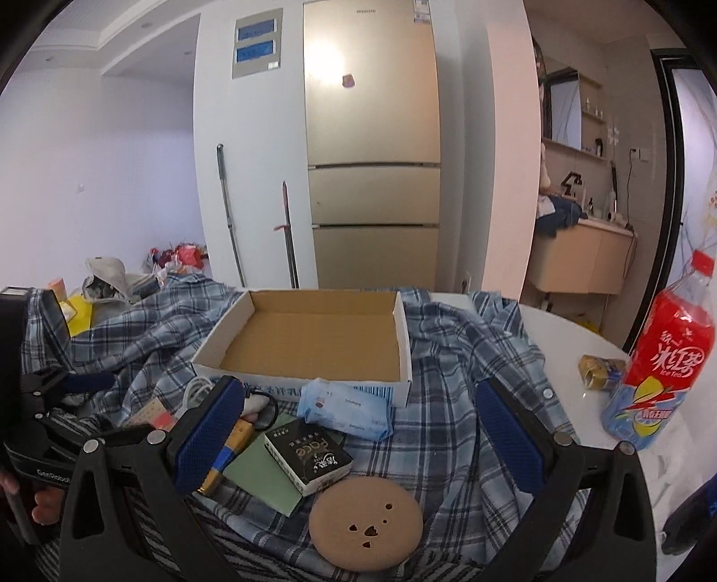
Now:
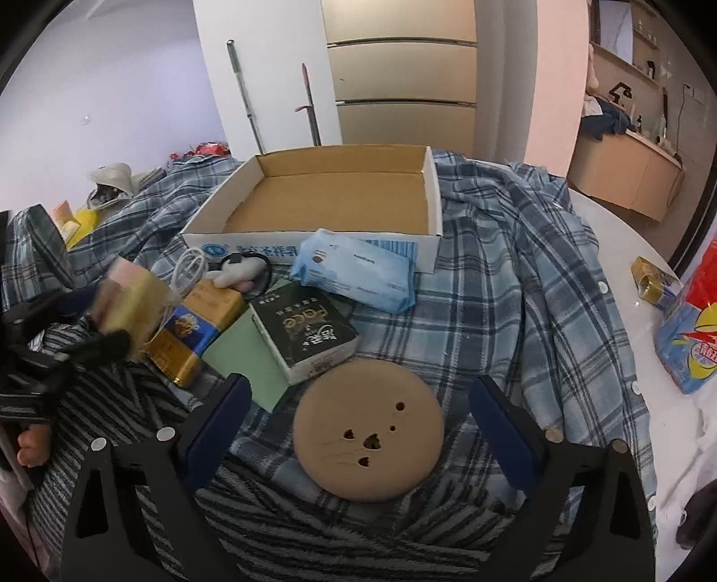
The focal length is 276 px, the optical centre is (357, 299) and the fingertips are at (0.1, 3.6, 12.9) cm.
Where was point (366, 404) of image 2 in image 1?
[363, 507]
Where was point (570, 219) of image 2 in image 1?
[518, 343]
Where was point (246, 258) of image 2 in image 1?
[253, 394]
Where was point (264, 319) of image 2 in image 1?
[279, 448]
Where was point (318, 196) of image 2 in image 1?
[306, 338]
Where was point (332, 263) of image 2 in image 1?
[330, 407]
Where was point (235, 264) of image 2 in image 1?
[245, 399]
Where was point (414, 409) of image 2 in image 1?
[399, 507]
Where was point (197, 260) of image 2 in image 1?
[205, 388]
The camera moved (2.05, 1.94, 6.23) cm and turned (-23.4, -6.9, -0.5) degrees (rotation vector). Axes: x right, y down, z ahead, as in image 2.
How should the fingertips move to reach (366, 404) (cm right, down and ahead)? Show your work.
Same point in image 1: (363, 507)
Lens distortion: too large to triangulate
Depth by eye ≈ 13.9 cm
Right of the camera ≈ 0.5 cm
Down from the camera ≈ 5.6 cm
From the fingertips = (right, down, depth) - fingertips = (0.5, 5.6, 13.9) - (0.1, 3.6, 12.9) = (0.4, 2.0, 1.0) cm
Between the fingers? no
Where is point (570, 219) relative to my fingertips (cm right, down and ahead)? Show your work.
Same point in image 1: (518, 343)
Lens distortion: too large to triangulate
Depth by eye ≈ 20.6 cm
Right of the camera ≈ 21.2 cm
Down from the camera ≈ -7.9 cm
From the fingertips = (right, down, depth) - fingertips = (21.2, -7.9, 20.6) - (0.1, 3.6, 12.9) = (21.1, -11.5, 7.7) cm
Between the fingers? no
